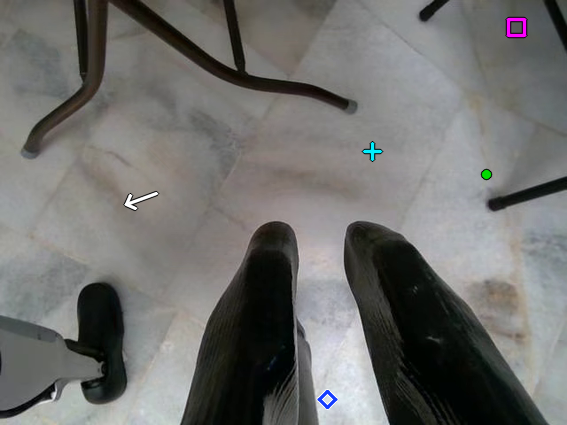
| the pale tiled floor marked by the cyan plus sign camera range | 70.0 centimetres. |
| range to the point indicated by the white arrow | 68.0 centimetres. |
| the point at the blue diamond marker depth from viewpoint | 62.4 centimetres. |
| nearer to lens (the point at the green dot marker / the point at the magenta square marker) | The point at the green dot marker. |
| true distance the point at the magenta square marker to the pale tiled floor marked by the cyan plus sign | 47.6 centimetres. |
